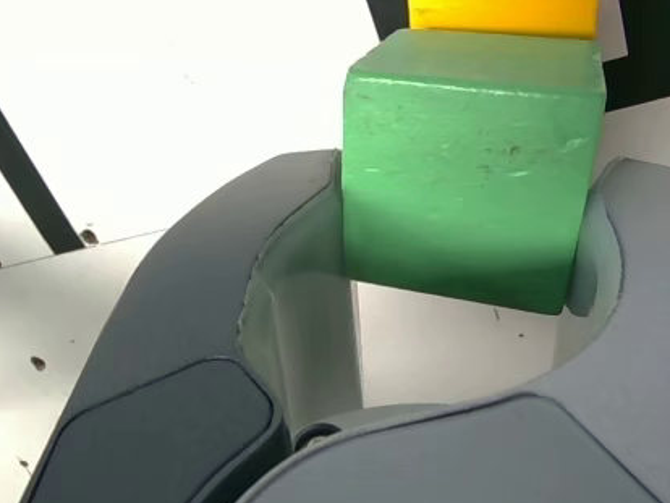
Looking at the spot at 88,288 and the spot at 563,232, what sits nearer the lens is the spot at 563,232.
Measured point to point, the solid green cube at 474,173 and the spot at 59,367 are 327 mm apart.
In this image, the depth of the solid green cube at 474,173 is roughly 96 mm.
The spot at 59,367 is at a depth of 361 mm.
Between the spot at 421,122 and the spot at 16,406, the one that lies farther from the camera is the spot at 16,406.
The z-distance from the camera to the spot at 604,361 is 65 mm.
